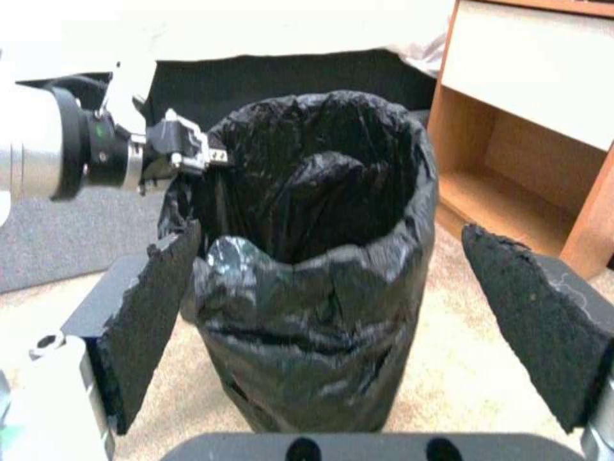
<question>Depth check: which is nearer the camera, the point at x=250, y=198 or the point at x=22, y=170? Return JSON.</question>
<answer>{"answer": "point at x=22, y=170"}</answer>
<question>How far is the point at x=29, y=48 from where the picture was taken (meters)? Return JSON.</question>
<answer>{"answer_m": 0.446}</answer>
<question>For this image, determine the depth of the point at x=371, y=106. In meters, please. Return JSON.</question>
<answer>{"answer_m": 0.362}</answer>
